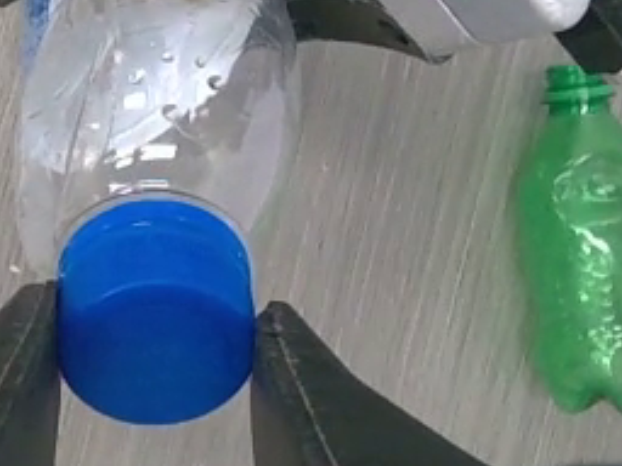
1. If you measured both the blue cap near x=156, y=309 and the bottle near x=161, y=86, which would turn out narrower?
(A) the blue cap
(B) the bottle
(A) the blue cap
2. The blue cap near x=156, y=309 is the target. Does the small green cap near x=572, y=93 need to go farther from the camera or closer to it to reach it? Select one.
(A) farther
(B) closer
(B) closer
3. If someone dragged the bottle to the small green cap near x=572, y=93, would that drag bring the object closer to the camera or farther from it?
(A) farther
(B) closer
(A) farther
4. Horizontal direction for moving the bottle to the small green cap near x=572, y=93? (left/right)
(A) left
(B) right
(B) right
5. If you use the blue cap near x=156, y=309 as a reference, is the small green cap near x=572, y=93 on the left or the right in the photo?
(A) right
(B) left
(A) right
